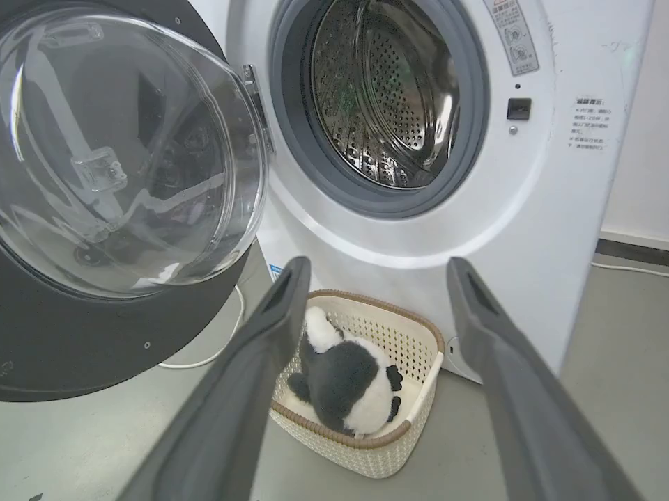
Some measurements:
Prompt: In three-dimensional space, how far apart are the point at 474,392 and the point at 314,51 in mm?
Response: 637 millimetres

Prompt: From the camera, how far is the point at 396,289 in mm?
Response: 570 millimetres

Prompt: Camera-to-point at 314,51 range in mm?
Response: 544 millimetres

